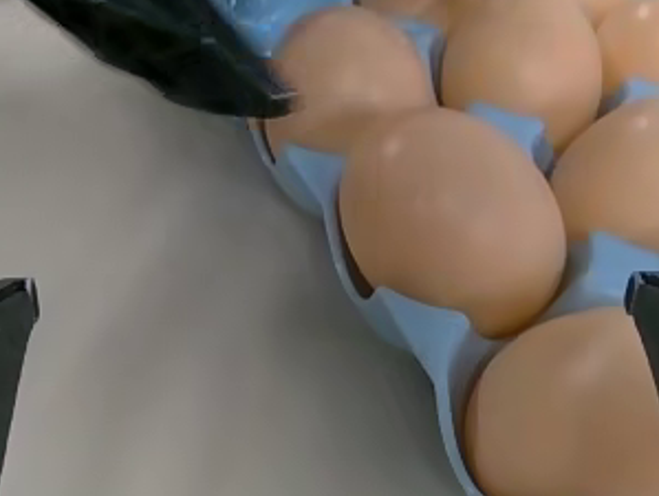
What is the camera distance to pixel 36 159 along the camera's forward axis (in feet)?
0.783

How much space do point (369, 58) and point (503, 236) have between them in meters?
0.058

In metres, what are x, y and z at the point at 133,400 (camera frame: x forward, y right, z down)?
(0.177, -0.040, 0.031)

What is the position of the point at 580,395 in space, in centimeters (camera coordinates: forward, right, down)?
(13.9, 4.0, 2.3)

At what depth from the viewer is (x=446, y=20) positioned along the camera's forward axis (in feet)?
0.781

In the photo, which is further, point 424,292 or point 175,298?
point 175,298

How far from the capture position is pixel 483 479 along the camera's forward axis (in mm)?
147

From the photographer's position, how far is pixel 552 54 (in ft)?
0.695

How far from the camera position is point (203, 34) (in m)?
0.164

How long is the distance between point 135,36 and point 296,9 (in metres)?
0.095

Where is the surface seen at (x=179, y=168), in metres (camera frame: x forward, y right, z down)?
(0.241, -0.042, -0.022)

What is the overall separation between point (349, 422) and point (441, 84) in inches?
3.62

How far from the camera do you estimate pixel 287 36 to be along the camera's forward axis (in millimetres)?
205

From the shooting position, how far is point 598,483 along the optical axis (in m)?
0.133

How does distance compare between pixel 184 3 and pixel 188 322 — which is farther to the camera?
pixel 188 322

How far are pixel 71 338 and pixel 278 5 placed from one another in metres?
0.125

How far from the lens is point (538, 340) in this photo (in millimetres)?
150

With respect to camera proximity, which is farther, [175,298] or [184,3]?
[175,298]

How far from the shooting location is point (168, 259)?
0.694 feet

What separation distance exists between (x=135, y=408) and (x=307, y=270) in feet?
0.190

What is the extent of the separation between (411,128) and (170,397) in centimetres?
7.3
